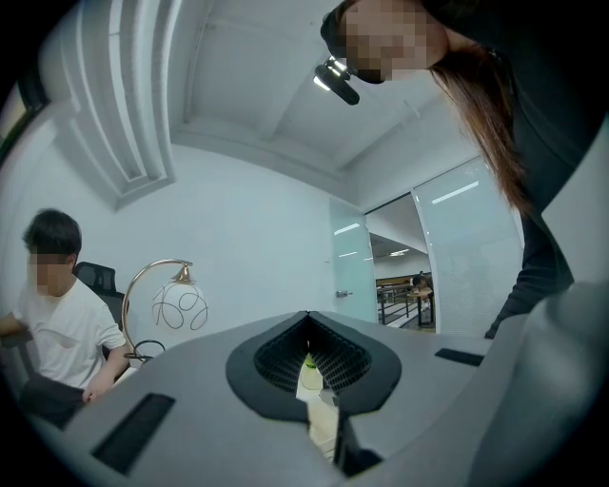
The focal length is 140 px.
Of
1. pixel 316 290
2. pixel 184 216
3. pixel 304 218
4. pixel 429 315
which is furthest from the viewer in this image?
pixel 429 315

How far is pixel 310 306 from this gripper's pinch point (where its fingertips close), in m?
1.489

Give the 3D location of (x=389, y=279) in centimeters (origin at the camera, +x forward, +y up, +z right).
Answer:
(260.9, -72.1, 169.3)

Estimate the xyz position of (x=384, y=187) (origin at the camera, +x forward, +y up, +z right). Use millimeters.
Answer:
(2157, 942, 1338)

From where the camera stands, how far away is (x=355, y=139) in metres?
2.189

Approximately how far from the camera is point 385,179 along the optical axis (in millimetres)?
2153

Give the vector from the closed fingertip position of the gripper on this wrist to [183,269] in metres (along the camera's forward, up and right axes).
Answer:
(0.177, -0.011, -0.309)

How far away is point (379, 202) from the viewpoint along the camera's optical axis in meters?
2.215

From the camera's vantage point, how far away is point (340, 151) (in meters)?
2.527

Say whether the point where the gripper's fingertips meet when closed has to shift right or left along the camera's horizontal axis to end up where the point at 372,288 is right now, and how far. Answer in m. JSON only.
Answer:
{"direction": "right", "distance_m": 1.009}

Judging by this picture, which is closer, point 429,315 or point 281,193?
point 281,193

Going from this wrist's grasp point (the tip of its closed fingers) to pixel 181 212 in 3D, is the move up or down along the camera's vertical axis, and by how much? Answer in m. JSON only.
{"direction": "up", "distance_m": 0.335}

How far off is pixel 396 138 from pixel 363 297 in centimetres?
279.4

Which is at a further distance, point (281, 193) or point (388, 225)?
point (388, 225)

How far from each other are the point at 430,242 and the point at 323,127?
2.377m

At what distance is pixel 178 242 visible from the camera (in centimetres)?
98.5

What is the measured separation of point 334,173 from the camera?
2.572 meters

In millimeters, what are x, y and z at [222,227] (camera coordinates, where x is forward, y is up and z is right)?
(1219, 146, -773)

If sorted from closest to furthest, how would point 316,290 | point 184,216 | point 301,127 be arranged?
point 184,216
point 316,290
point 301,127

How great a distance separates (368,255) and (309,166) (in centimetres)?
177.8

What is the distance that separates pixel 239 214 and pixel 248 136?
4.724 ft

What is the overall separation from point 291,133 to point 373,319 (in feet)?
10.664

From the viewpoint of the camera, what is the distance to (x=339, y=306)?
163.7cm

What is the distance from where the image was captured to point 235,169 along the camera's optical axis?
145.1 cm

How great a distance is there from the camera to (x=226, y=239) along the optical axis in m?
1.218

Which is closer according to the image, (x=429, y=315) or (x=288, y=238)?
(x=288, y=238)

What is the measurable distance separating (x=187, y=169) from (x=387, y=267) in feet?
11.968
